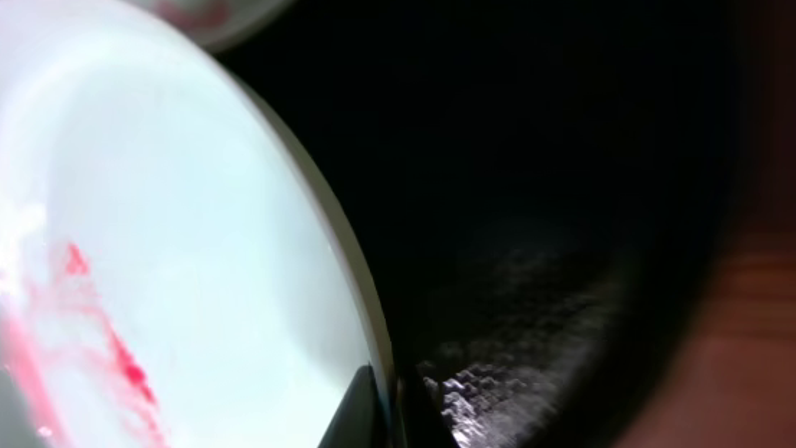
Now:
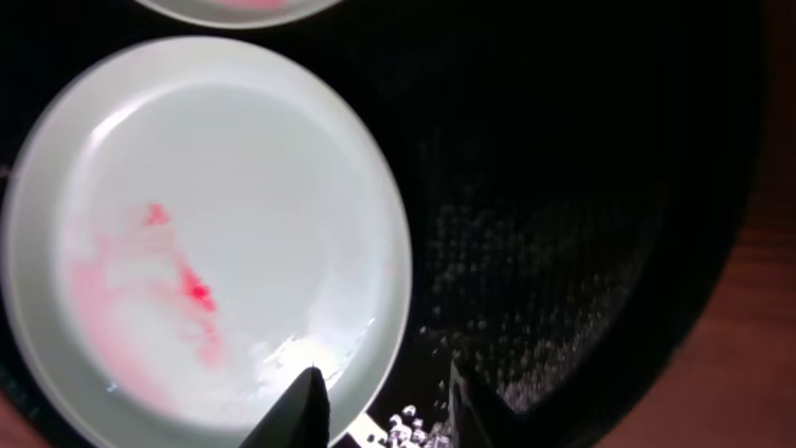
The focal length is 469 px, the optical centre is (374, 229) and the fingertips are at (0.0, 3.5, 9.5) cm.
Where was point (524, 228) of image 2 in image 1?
[496, 242]
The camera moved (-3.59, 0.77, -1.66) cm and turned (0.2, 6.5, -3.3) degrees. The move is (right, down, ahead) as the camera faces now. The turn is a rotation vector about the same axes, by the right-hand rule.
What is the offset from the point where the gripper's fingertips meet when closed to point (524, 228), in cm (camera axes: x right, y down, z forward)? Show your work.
In image 1: (496, 242)
Lens distortion: small
With the camera's turn undone = (496, 242) rotated by (-0.2, -6.5, 3.3) degrees = (440, 249)
Disparity in x = 440 − 524 = -84 px
Pixels from centre = 440 − 374 = 66 px
Depth = (focal length × move right − pixels from centre × move ahead) ÷ disparity = (469 × (-3.59) − 66 × (-1.66)) ÷ (-84) = (-1683.71 − (-109.56)) ÷ (-84) = -1574.15 ÷ (-84) = 18.7 cm
Right of the camera = (x − centre x) × depth ÷ focal length = (524 − 374) × 18.7 ÷ 469 = 6.0 cm
Down from the camera = (y − centre y) × depth ÷ focal length = (228 − 229) × 18.7 ÷ 469 = 0.0 cm
Offset = (right, down, depth) − fingertips = (6.0, 0.0, 18.7) − (0.0, 3.5, 9.5) = (6.0, -3.5, 9.2) cm
Between the fingers? no
